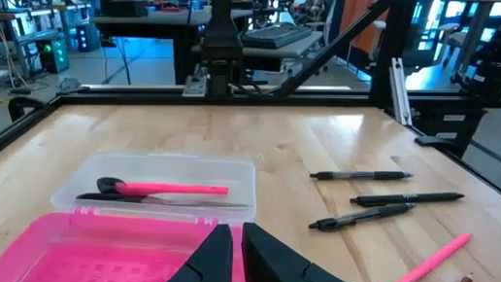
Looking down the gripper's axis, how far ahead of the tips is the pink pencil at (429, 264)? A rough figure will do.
Approx. 0.15m.

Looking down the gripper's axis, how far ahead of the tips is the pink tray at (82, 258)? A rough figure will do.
Approx. 0.16m.

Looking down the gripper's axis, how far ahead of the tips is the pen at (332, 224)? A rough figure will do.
Approx. 0.21m.

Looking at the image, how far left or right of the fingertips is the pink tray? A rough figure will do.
0.13m left.

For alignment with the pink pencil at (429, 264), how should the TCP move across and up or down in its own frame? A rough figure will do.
0.20m right / 0.12m down.

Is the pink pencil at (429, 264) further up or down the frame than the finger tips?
Down.

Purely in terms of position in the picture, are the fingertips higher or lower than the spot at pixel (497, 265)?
Higher.

